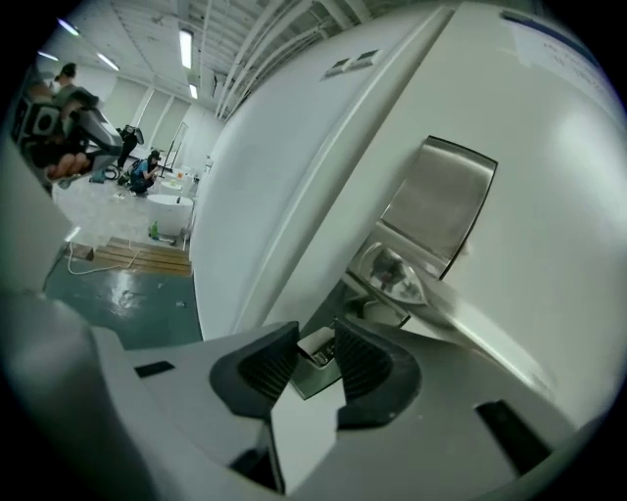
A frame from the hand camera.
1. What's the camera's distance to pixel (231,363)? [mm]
38 mm
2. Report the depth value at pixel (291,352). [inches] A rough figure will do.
3 in
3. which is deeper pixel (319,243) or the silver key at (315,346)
pixel (319,243)
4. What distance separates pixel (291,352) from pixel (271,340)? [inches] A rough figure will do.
1 in
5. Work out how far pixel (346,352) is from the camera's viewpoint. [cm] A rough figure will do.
7 cm
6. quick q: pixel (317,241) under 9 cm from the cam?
no
